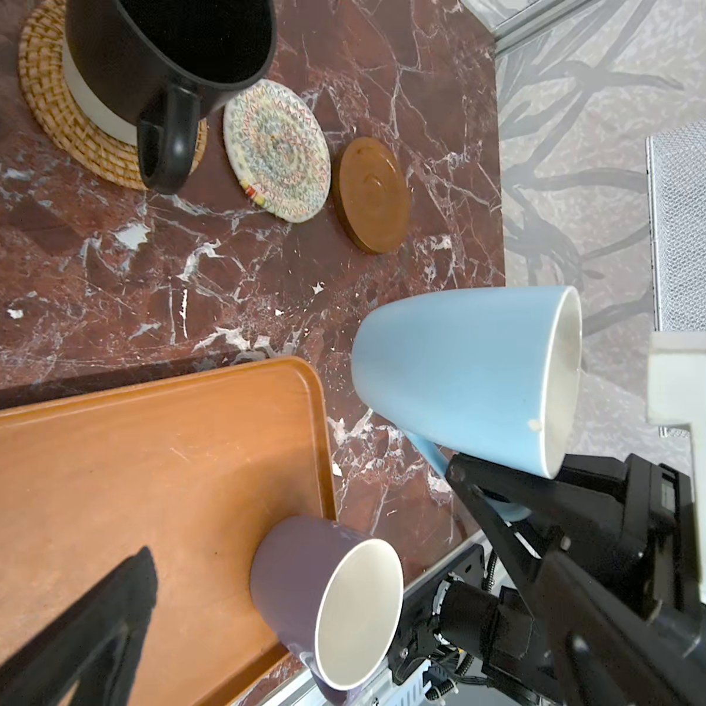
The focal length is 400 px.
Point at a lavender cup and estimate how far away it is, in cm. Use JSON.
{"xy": [325, 577], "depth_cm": 25.3}
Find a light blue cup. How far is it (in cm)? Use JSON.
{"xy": [466, 361], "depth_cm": 17.3}
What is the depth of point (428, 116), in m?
0.499
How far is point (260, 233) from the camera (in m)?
0.325
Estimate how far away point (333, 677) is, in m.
0.253
